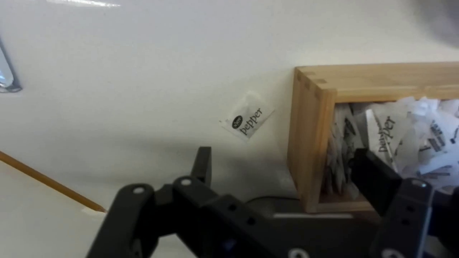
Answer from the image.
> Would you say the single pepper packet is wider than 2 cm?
yes
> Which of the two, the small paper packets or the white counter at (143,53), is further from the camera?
white counter
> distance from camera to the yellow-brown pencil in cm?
23.7
